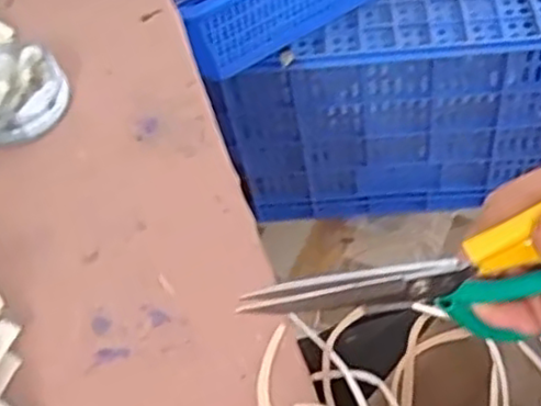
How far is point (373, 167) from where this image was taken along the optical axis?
1159mm

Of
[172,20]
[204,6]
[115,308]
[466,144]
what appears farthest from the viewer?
[466,144]

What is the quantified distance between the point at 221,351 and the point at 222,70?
1.929 feet

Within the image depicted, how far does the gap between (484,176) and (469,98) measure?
0.18 meters

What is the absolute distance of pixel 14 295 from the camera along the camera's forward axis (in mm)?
437

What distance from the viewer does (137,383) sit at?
39.9 centimetres

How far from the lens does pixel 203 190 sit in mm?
463

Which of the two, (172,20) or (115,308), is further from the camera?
(172,20)

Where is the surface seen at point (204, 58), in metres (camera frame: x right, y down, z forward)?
(-0.079, -0.175, 0.892)

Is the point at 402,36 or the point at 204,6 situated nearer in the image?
the point at 204,6

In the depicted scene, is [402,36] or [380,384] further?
[402,36]

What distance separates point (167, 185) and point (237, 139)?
660 mm

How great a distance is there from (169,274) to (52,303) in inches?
2.67

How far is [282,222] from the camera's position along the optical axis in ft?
4.18

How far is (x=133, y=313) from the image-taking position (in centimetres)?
42.3

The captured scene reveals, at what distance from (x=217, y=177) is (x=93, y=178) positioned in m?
0.08

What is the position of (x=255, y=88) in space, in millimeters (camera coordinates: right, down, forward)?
(-20, -159, 1017)

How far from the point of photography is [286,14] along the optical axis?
3.022 feet

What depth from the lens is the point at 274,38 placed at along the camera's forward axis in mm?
949

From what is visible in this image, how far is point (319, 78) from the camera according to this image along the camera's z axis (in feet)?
3.26

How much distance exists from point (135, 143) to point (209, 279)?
0.385 feet

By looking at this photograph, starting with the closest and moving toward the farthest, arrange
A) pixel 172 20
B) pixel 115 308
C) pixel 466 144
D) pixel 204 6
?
pixel 115 308, pixel 172 20, pixel 204 6, pixel 466 144

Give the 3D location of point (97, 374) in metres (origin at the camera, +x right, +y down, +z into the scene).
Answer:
(-0.092, 0.091, 0.405)
